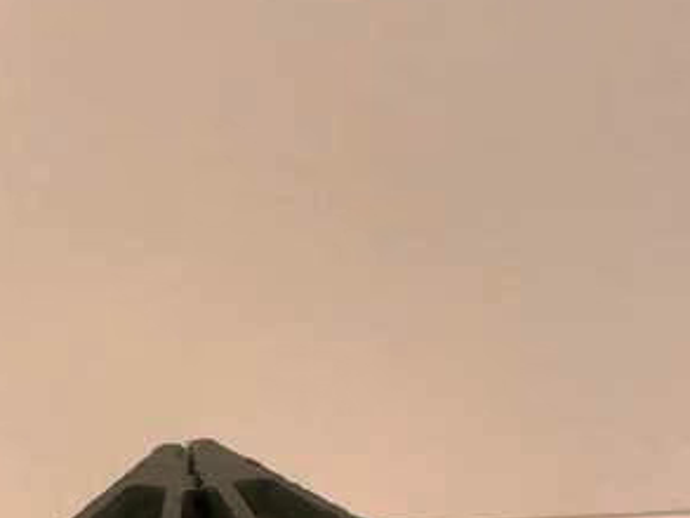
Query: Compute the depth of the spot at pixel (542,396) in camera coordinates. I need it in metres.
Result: 0.681 m
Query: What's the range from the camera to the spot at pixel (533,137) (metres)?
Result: 0.611 m
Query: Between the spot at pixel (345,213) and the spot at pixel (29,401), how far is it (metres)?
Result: 0.232 m
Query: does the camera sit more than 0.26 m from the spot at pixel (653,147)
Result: yes
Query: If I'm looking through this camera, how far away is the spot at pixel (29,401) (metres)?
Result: 0.631 m
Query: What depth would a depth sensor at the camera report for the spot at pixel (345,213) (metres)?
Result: 0.610 m
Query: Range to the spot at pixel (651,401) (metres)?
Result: 0.693 m
